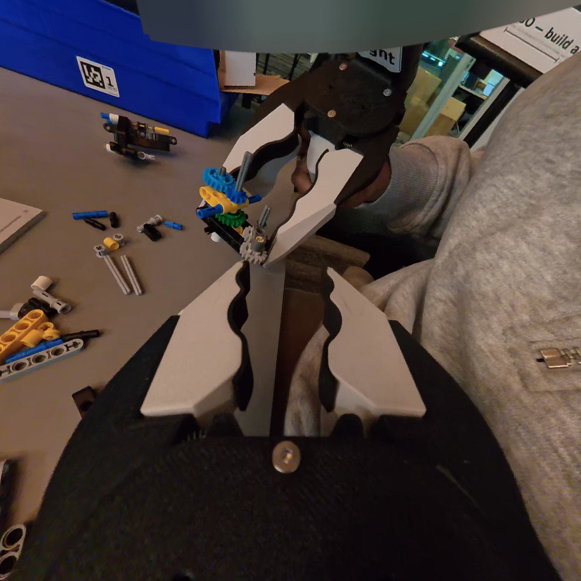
- camera to the black sub-assembly located at (x=138, y=135) distance pls
(Unit: inches)
- 10.8 inches
- Which is the far one, the point at (x=38, y=201) or the point at (x=549, y=430)?
- The point at (x=38, y=201)
- Give me the depth of the point at (x=556, y=67). (Unit: inches)
- 6.7 inches
- does the point at (x=52, y=144) sit further than 5 inches away from the lens
- Yes
- 20 inches — is the point at (x=427, y=164) closer than that to the camera?
- Yes
- the depth at the point at (x=394, y=305)? (Unit: inches)
- 6.5 inches
